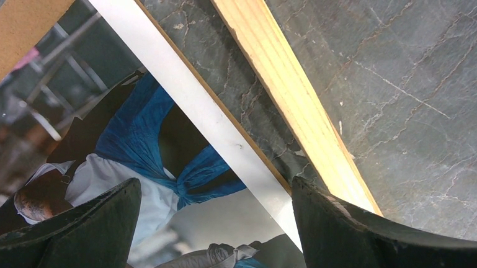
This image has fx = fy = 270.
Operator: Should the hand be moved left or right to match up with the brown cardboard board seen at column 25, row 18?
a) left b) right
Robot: a
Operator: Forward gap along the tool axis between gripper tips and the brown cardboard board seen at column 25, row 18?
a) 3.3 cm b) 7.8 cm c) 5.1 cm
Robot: c
